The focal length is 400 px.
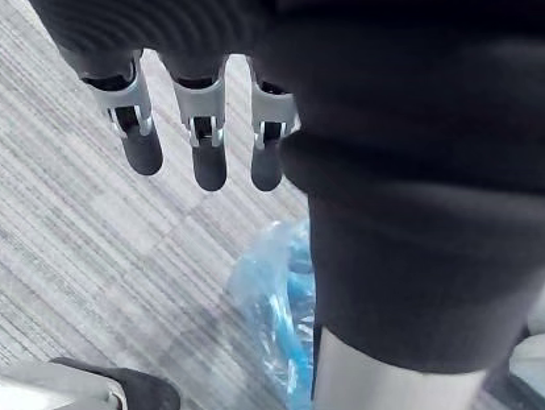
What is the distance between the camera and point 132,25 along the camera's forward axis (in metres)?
0.076

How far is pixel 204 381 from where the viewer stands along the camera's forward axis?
0.574 meters

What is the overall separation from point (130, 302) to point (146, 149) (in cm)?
45.8

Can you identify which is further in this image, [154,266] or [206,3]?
[154,266]

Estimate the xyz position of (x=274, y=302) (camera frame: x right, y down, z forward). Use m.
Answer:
(0.002, 0.091, 0.367)

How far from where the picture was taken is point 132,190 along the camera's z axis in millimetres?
620

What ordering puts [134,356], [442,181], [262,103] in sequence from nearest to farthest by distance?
[442,181] < [262,103] < [134,356]

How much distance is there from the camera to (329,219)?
0.063 m

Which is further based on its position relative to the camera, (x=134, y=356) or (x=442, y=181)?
(x=134, y=356)

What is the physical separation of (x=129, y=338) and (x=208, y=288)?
13.1cm

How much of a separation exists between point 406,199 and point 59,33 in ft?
0.258

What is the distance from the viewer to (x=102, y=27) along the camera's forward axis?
0.078m

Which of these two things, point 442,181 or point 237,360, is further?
point 237,360

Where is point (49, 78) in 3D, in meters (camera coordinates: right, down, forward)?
(-0.330, -0.185, 0.627)

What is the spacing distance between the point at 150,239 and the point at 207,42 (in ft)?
1.860

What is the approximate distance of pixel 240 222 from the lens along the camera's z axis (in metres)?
0.659

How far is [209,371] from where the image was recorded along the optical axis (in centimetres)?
58.1

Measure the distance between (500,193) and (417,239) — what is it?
12 mm

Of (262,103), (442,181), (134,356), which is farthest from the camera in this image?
(134,356)

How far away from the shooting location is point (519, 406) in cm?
71.2

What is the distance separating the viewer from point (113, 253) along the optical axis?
0.586 metres

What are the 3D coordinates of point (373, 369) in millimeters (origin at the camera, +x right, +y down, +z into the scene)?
(18, 30, 70)

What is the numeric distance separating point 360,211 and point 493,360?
0.040 metres
